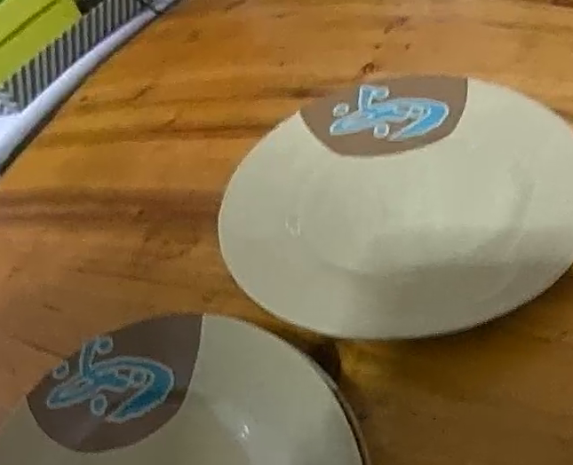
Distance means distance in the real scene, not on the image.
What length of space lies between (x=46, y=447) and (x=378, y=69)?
0.859 ft

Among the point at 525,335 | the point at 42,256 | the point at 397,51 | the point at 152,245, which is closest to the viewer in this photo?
the point at 525,335

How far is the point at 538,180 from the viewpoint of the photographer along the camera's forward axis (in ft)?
0.644

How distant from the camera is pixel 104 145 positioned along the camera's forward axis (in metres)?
0.361

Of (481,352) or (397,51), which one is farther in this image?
(397,51)

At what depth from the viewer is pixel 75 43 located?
531 millimetres

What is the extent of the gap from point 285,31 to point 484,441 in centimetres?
33.1

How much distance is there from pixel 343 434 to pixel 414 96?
0.171m

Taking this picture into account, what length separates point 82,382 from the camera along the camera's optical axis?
19.0 cm

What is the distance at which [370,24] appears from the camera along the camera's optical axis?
1.189ft

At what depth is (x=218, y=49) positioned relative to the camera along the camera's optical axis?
40.8 cm

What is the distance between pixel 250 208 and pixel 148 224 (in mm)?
72

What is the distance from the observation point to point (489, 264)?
17.8cm

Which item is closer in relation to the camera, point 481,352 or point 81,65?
point 481,352

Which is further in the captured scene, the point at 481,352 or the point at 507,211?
the point at 507,211

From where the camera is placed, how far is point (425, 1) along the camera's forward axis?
372mm

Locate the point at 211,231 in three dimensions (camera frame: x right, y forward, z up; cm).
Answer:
(-3.5, 25.5, 0.1)

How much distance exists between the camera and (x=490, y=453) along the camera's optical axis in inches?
5.69

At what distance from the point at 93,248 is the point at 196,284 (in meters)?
0.081

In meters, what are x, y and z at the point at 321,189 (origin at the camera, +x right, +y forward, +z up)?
(0.014, 0.235, 0.019)

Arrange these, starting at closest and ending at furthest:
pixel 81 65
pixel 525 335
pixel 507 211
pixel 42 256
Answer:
pixel 525 335
pixel 507 211
pixel 42 256
pixel 81 65

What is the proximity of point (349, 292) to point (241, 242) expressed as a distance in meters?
0.051

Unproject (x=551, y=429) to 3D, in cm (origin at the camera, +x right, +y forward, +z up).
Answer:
(8.0, 14.3, -5.6)
